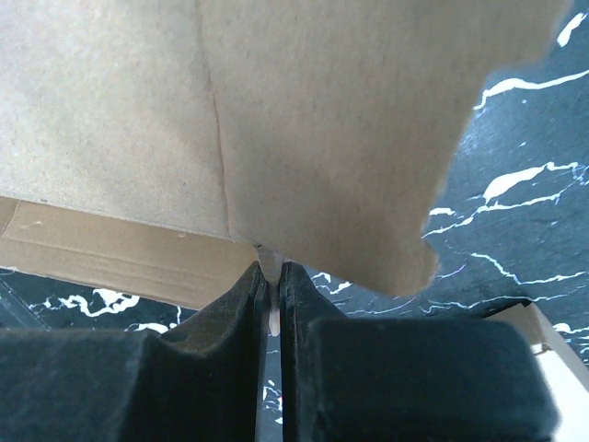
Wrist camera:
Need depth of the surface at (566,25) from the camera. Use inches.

It's roughly 5.4 in from the lens.

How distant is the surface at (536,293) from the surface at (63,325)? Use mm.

It's about 331 mm.

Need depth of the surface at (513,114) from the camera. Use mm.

156 mm or so.

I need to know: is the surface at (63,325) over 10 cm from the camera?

yep

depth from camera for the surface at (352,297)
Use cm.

Roughly 21.9 cm.

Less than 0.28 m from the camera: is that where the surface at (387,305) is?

yep

